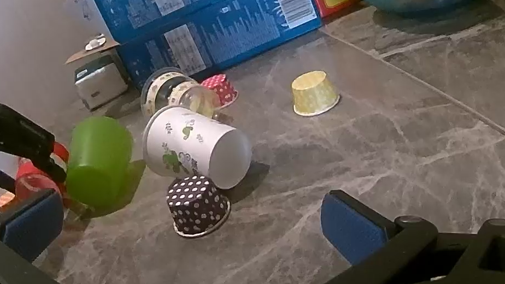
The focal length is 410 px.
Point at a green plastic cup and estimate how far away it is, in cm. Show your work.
Location: (102, 145)
Edges: (69, 160), (127, 170)
Span in the image = √((127 - 69)² + (170 - 160)²) = 59 px
Physical span ≈ 6.4 cm
Depth = focal length × physical span / span in the image = 410 × 6.4 / 59 = 44.5 cm
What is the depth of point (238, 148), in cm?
34.1
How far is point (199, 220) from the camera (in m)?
0.30
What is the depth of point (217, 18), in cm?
60.7
